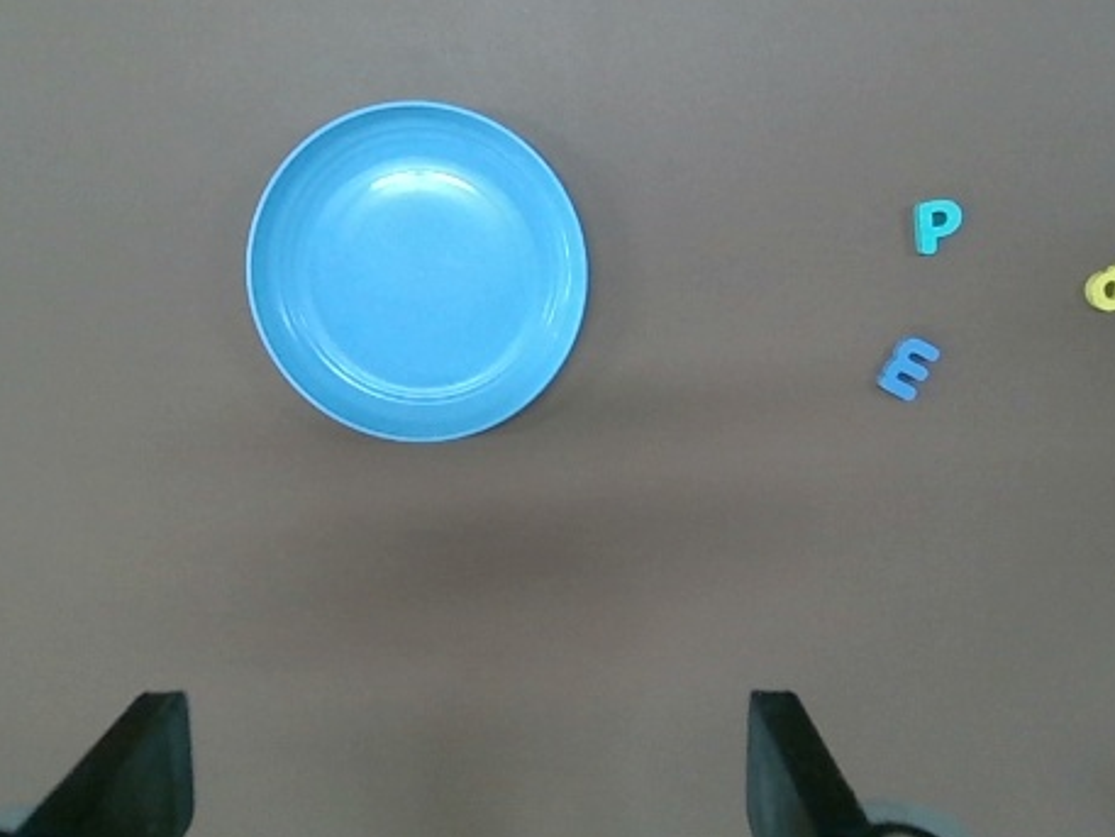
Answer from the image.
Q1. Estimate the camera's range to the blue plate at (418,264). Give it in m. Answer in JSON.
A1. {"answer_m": 0.567}

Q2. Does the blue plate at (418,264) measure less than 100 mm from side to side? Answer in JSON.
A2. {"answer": false}

